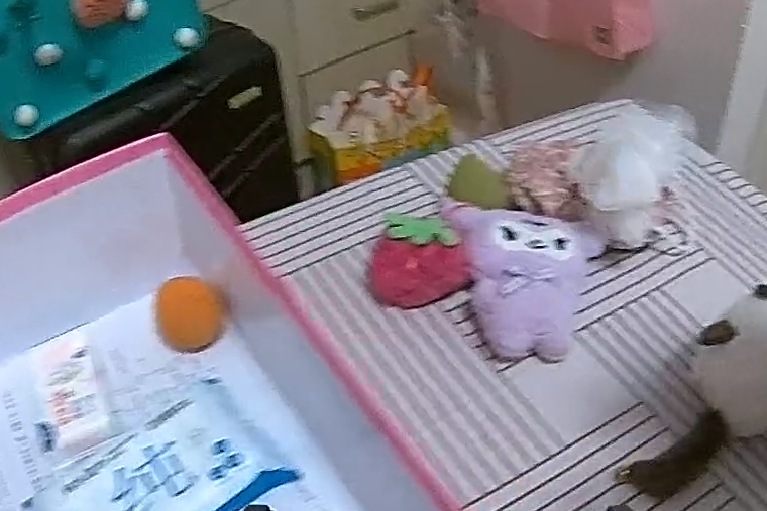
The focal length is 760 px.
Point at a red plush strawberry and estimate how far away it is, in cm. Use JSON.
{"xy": [415, 263], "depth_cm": 43.0}
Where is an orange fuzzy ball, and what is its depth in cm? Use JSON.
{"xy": [191, 315], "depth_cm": 40.9}
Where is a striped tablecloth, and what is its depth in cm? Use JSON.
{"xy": [524, 429], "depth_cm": 39.2}
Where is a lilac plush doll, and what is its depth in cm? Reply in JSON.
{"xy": [529, 288], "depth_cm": 41.3}
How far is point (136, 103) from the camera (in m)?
0.863
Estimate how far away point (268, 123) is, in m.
1.015
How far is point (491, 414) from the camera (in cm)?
39.9
